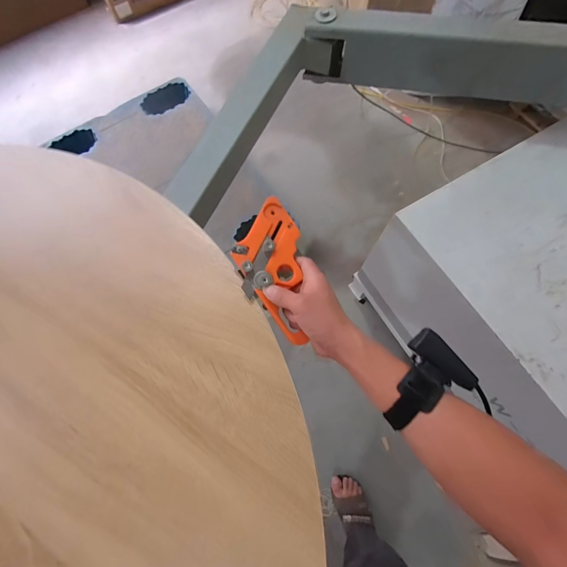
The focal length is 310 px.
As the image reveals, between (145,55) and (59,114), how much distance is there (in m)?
0.519

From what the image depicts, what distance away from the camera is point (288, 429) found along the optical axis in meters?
0.355

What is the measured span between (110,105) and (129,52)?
13.63 inches

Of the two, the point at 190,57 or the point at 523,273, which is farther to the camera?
the point at 190,57

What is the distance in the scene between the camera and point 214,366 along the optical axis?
1.248 feet

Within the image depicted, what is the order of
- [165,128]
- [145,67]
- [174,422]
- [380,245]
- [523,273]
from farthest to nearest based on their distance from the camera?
1. [145,67]
2. [165,128]
3. [380,245]
4. [523,273]
5. [174,422]

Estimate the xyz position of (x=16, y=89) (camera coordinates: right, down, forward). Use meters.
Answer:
(-1.396, -1.013, 1.577)

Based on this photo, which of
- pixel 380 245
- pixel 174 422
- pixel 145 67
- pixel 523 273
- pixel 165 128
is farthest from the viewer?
pixel 145 67

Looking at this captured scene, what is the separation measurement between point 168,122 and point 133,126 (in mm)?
150

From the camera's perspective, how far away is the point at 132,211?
17.58 inches

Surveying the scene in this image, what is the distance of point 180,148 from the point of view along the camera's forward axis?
1246 mm

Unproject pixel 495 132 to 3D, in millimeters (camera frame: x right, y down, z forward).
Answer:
(907, -648, 1387)

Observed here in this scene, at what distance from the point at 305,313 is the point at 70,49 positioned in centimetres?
218.7

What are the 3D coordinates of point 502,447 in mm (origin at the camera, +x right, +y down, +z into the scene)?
(185, 140, 276)

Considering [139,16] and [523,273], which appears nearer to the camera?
[523,273]

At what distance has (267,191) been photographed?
116.6 cm

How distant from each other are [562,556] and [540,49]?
0.909 metres

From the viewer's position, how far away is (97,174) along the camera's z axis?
0.468 metres

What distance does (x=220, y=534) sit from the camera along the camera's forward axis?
324mm

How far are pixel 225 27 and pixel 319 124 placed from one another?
0.763 metres

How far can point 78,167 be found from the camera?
1.577 ft

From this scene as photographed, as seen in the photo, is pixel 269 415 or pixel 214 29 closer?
pixel 269 415

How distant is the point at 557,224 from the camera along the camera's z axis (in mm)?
701
